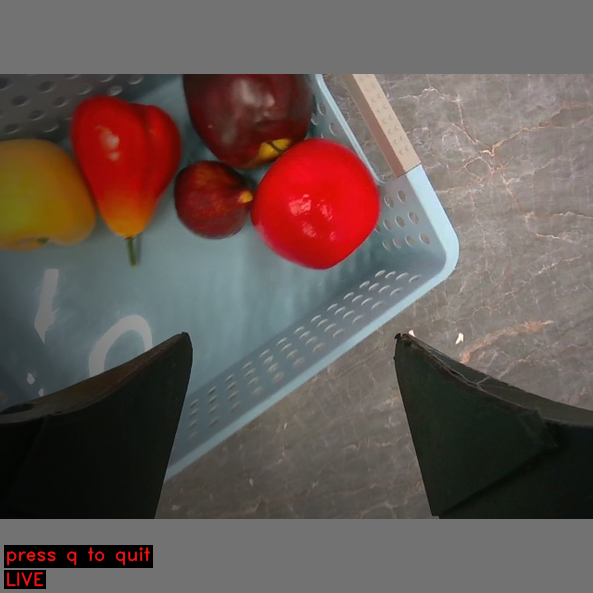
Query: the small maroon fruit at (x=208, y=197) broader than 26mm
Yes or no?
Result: Yes
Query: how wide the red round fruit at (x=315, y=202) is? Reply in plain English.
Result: I'd put it at 75mm.
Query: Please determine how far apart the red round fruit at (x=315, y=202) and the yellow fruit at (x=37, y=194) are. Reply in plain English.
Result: Roughly 146mm.
